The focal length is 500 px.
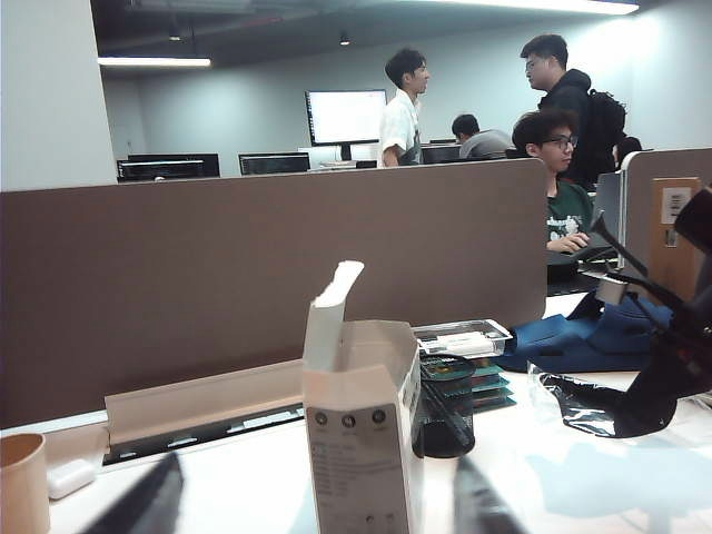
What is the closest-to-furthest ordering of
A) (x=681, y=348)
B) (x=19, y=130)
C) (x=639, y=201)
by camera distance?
(x=681, y=348) < (x=639, y=201) < (x=19, y=130)

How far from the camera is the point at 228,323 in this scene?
30.77 inches

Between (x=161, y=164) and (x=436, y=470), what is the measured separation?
3488 mm

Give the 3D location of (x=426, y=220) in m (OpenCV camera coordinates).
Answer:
(0.106, -0.082, 0.871)

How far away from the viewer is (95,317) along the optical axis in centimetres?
71.4

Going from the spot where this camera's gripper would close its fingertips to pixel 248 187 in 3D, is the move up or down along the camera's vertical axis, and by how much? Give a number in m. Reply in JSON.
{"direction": "up", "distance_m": 0.159}

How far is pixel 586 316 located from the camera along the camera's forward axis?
2.878 feet

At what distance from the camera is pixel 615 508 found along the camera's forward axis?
0.492 meters

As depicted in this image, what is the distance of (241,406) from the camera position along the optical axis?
765 millimetres

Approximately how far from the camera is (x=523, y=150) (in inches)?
87.45

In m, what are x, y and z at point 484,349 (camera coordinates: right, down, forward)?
(0.177, 0.122, 0.754)

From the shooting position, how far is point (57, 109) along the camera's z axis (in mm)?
2136

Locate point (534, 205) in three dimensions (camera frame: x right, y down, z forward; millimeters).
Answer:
(315, -118, 945)

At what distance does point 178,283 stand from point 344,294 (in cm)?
43.7

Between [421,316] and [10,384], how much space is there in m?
0.625

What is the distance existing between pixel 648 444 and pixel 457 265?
0.413 meters

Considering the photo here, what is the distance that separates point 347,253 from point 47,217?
42.5 cm

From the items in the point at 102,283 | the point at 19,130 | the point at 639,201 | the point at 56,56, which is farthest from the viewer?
the point at 56,56

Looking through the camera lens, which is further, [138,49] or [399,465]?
[138,49]

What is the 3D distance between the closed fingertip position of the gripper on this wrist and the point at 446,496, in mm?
485

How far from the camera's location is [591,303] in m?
0.873

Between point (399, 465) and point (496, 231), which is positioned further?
point (496, 231)

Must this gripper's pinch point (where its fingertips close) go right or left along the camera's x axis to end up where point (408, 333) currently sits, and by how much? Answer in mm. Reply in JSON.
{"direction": "right", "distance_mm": 52}

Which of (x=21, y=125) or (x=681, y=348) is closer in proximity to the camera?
(x=681, y=348)

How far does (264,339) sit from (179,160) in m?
3.490

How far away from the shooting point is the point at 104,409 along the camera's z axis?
743 mm

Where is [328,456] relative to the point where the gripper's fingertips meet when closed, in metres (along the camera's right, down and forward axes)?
(-0.020, 0.109, 0.300)
